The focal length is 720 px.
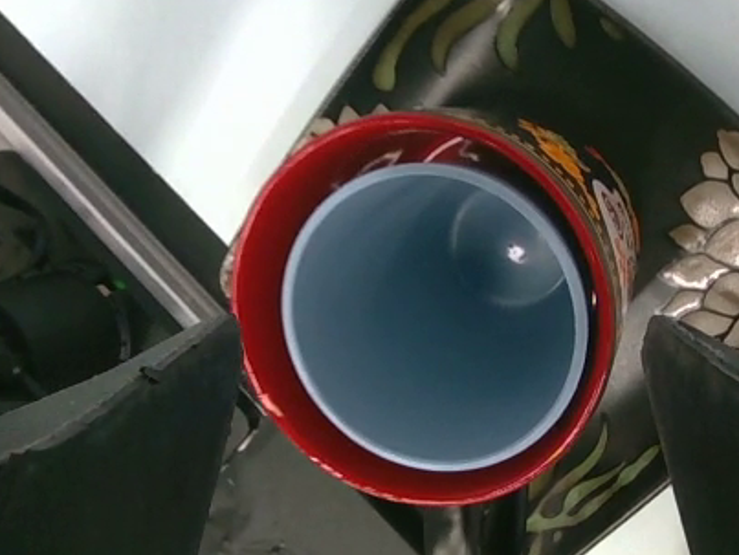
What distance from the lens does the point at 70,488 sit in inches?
3.44

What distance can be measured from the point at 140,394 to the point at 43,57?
1.064ft

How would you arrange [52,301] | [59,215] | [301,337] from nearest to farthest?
1. [301,337]
2. [52,301]
3. [59,215]

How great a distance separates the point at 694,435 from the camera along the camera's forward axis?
11.4 centimetres

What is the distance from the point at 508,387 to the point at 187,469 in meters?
0.108

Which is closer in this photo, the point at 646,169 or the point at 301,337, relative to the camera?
the point at 301,337

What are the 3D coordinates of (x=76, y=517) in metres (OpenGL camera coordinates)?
(-0.034, -0.028, -0.089)

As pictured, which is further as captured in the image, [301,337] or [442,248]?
[442,248]

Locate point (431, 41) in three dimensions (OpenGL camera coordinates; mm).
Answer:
(24, 90, -268)

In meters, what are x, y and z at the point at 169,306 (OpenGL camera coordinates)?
(-0.098, -0.014, -0.367)

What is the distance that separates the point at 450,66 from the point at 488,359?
11.6 centimetres

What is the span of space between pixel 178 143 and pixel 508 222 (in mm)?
169

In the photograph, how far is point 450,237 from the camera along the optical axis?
26.7 cm

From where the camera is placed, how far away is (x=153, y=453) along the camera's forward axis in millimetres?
110

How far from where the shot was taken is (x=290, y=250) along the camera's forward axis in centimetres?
20.4

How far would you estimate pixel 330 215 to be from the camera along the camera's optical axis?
186 mm

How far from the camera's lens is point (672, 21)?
0.806ft

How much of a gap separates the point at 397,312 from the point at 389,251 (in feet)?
0.063

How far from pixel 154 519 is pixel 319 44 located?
23.7cm

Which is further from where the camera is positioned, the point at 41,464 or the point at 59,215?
the point at 59,215

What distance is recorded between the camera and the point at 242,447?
366 mm

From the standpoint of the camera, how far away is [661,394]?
13.2 cm

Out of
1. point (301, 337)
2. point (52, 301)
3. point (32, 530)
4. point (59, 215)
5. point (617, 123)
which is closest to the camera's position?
point (32, 530)
